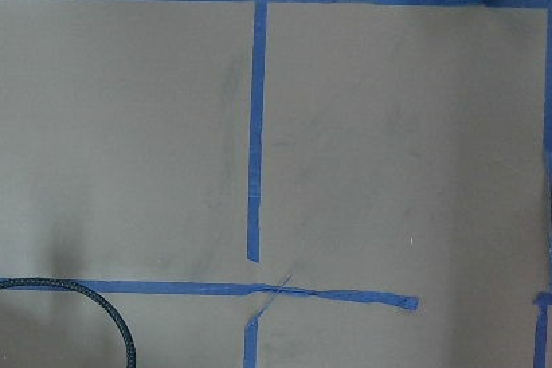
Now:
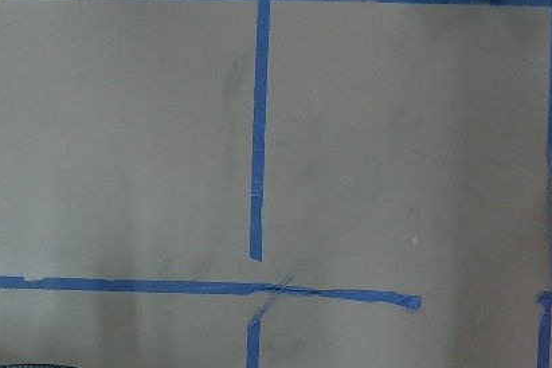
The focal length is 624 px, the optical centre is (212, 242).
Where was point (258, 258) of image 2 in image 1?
[256, 259]
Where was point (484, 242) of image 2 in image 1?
[480, 243]
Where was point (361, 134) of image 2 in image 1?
[358, 136]
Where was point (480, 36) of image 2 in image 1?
[476, 38]
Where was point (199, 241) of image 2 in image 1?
[196, 242]
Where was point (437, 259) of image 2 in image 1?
[433, 260]
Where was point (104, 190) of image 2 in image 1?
[101, 191]
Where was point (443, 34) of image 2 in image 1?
[440, 36]
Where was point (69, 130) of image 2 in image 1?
[66, 132]
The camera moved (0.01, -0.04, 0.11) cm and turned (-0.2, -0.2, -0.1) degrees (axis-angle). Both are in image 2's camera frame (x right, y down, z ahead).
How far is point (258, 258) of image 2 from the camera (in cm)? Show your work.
Match in image 1: (256, 259)
Lens distortion: small
Corrected for the turn = (256, 259) rotated by (0.2, 0.2, 0.1) degrees = (258, 257)
Parallax in y = 257 - 258 = -1 px, too small to triangulate
Estimated depth ~ 50.6 cm
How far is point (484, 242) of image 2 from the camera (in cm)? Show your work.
Match in image 1: (480, 243)
Lens distortion: small
Corrected for the turn = (480, 243) rotated by (0.2, 0.2, 0.1) degrees = (483, 241)
Parallax in x = 483 - 484 = -1 px, too small to triangulate
Estimated depth ~ 50.2 cm
